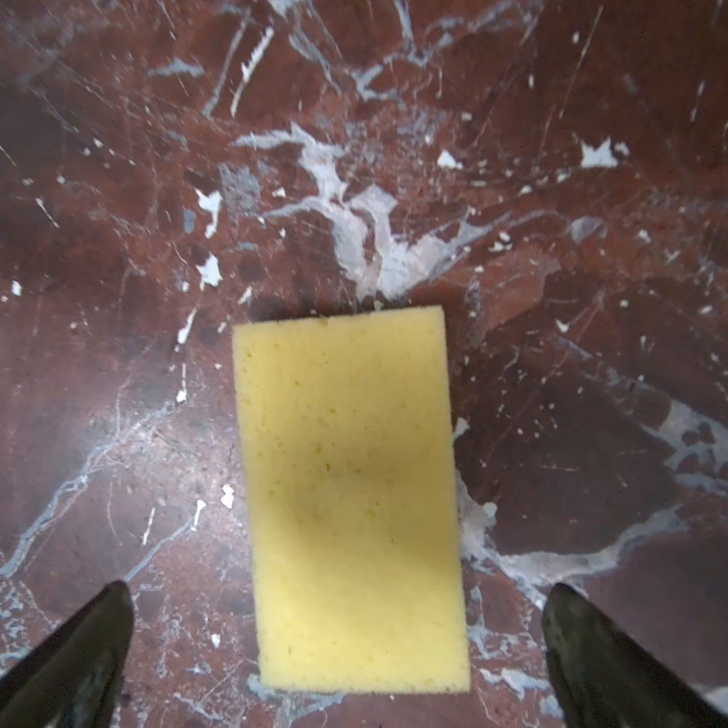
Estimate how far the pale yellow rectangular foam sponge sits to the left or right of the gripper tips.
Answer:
0.3 inches to the right
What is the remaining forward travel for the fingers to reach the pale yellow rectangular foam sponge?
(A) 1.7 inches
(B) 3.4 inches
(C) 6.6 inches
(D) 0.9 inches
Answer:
(A) 1.7 inches
